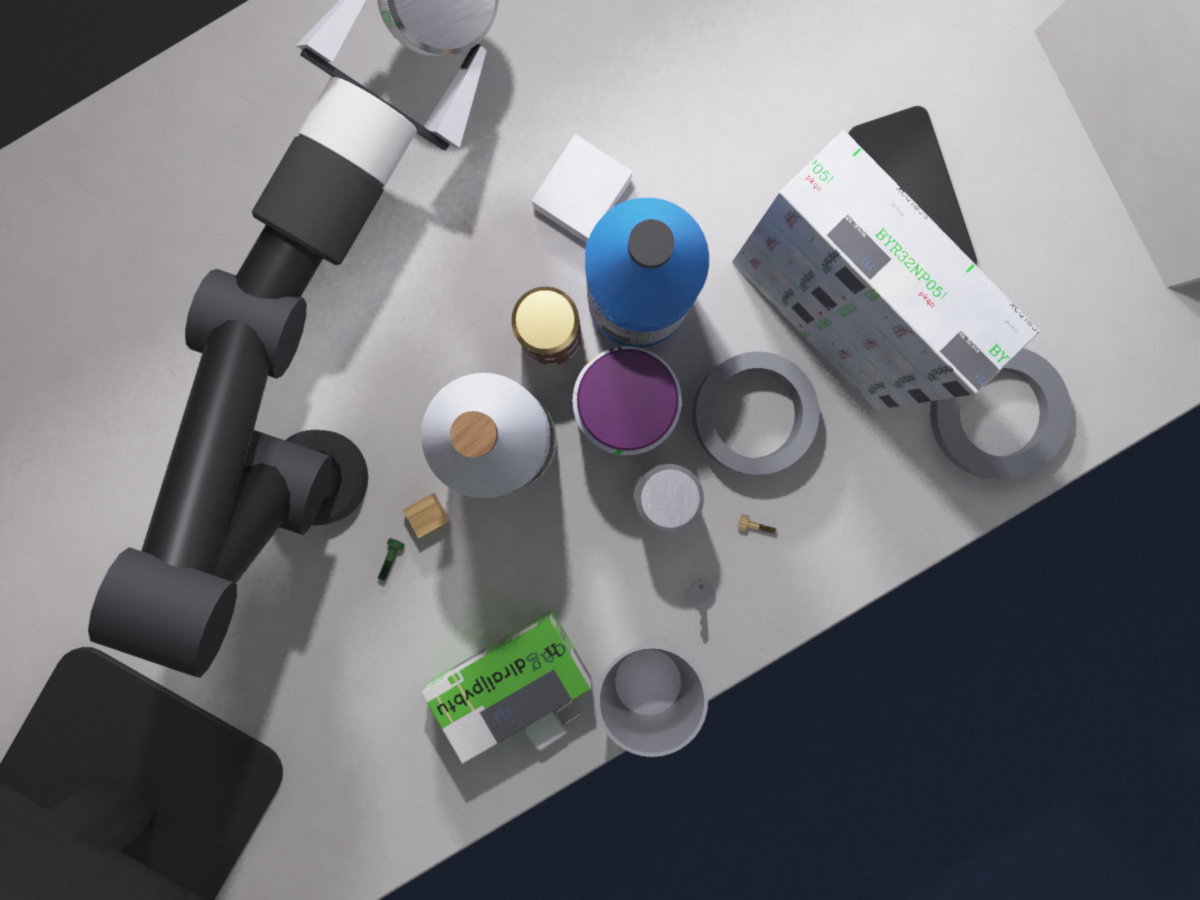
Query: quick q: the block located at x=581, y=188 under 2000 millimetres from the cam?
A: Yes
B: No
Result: A
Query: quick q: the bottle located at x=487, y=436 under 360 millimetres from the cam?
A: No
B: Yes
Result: A
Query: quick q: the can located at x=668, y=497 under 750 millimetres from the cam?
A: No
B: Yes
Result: A
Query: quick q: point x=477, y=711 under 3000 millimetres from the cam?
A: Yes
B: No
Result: A
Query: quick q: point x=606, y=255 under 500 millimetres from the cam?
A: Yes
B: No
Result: B
